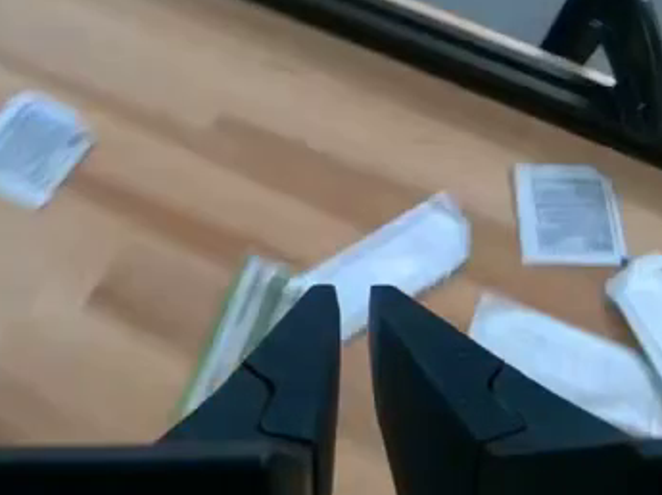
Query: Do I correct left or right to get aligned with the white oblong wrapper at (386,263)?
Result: right
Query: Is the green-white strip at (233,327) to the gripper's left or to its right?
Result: left
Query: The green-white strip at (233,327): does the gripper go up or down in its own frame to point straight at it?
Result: down
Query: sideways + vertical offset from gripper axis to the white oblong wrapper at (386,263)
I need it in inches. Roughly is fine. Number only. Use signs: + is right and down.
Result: 1, 3
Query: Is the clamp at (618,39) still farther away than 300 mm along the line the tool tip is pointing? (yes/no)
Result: no
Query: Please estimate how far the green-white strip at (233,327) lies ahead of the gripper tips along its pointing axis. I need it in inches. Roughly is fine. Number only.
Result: 6
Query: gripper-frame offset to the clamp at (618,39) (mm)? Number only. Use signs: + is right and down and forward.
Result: 144, -25, 215
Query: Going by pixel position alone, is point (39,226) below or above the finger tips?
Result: above
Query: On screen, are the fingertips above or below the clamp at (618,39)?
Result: below
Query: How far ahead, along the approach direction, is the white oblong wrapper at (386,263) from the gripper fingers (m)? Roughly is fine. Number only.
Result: 0.16
